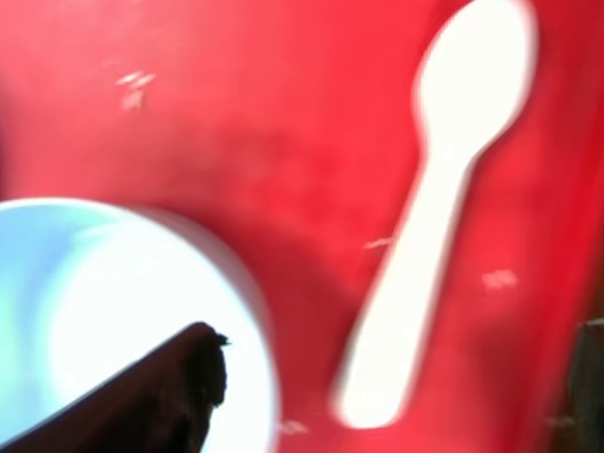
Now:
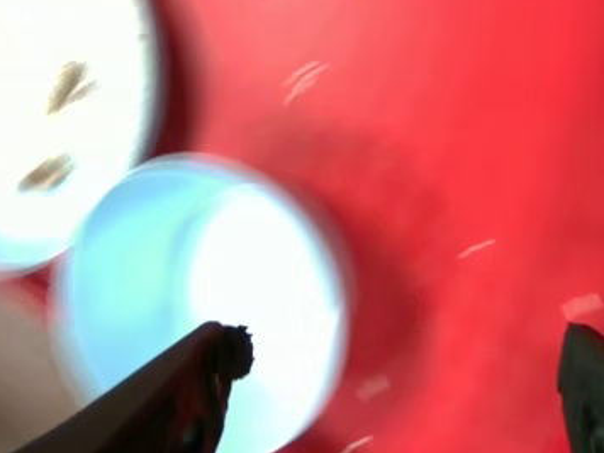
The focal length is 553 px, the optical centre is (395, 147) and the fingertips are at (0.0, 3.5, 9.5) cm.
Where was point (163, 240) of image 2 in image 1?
[4, 309]
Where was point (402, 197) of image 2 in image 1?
[289, 197]
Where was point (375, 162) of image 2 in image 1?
[248, 162]
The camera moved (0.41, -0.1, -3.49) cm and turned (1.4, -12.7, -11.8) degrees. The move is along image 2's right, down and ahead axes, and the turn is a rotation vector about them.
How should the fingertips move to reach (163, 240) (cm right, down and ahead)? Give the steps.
Match in image 1: (4, 309)
Lens distortion: too large to triangulate
Estimated depth ≈ 24.5 cm
Right of the camera = (x - centre x) × depth / focal length = (163 - 395) × 24.5 / 553 = -10.3 cm
Down from the camera = (y - centre y) × depth / focal length = (240 - 147) × 24.5 / 553 = 4.1 cm
Offset = (right, down, depth) - fingertips = (-10.3, 4.1, 24.5) - (0.0, 3.5, 9.5) = (-10.3, 0.6, 15.0) cm
Would the fingertips close on that exact spot? no
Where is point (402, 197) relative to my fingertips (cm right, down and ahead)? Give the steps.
Match in image 1: (289, 197)
Lens distortion: small
Without the rotation = (289, 197) rotated by (-1.4, 12.7, 11.8) degrees = (403, 200)
Shift in y = 200 - 197 = 3 px, too small to triangulate
Estimated depth ≈ 23.3 cm
Right of the camera = (x - centre x) × depth / focal length = (402 - 395) × 23.3 / 553 = 0.3 cm
Down from the camera = (y - centre y) × depth / focal length = (197 - 147) × 23.3 / 553 = 2.1 cm
Offset = (right, down, depth) - fingertips = (0.3, 2.1, 23.3) - (0.0, 3.5, 9.5) = (0.3, -1.4, 13.8) cm
Would the fingertips close on that exact spot? no
